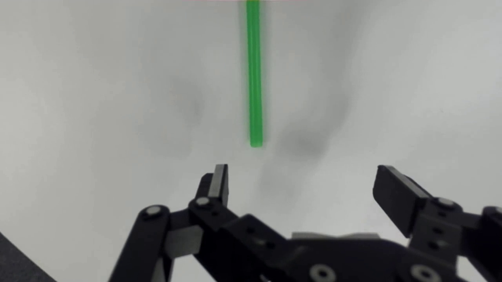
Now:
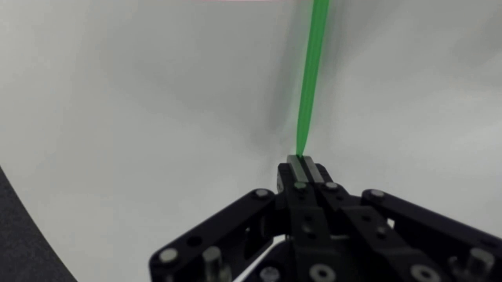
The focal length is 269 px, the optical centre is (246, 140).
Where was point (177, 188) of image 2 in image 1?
[153, 180]
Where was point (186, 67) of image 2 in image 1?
[105, 56]
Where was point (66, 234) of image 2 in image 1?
[77, 271]
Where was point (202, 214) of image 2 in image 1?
[188, 199]
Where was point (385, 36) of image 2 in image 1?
out of view
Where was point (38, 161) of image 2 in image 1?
[22, 205]
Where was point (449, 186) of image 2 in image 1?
[413, 65]
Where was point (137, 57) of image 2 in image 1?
[60, 65]
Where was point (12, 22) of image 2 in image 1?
out of view
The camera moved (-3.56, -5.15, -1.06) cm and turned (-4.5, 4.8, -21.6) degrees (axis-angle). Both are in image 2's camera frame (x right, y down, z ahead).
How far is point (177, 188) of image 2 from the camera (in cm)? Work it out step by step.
Match in image 1: (153, 180)
Lens distortion: small
Corrected for the turn = (153, 180) rotated by (4.5, -4.8, 21.6) degrees = (123, 118)
Disparity in y = 118 - 188 = -70 px
Pixels from centre = 118 - 140 = -22 px
Depth = (focal length * move down - pixels from centre * move ahead) / disparity = (269 * (-5.15) - (-22) * (-1.06)) / (-70) = (-1385.35 - 23.32) / (-70) = -1408.67 / (-70) = 20.1 cm
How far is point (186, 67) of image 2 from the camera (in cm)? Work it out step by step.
Match in image 1: (105, 56)
Lens distortion: small
Corrected for the turn = (105, 56) rotated by (4.5, -4.8, 21.6) degrees = (119, -27)
Disparity in y = -27 - 67 = -94 px
Pixels from centre = -27 - 140 = -167 px
Depth = (focal length * move down - pixels from centre * move ahead) / disparity = (269 * (-5.15) - (-167) * (-1.06)) / (-94) = (-1385.35 - 177.02) / (-94) = -1562.37 / (-94) = 16.6 cm
